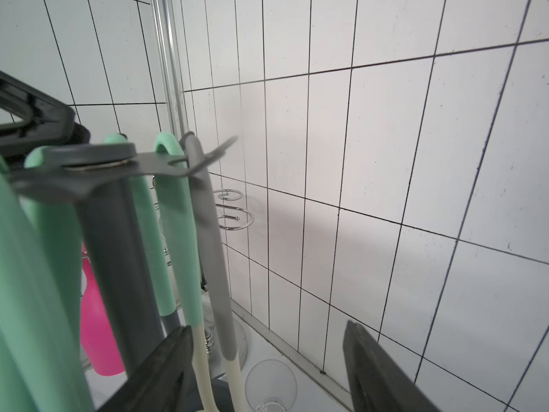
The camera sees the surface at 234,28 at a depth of 35.4 cm.
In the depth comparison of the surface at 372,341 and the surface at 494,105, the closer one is the surface at 372,341.
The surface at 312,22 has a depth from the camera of 27.6 cm.
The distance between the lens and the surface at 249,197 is 44.2 cm.
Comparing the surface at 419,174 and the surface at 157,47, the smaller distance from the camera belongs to the surface at 419,174.
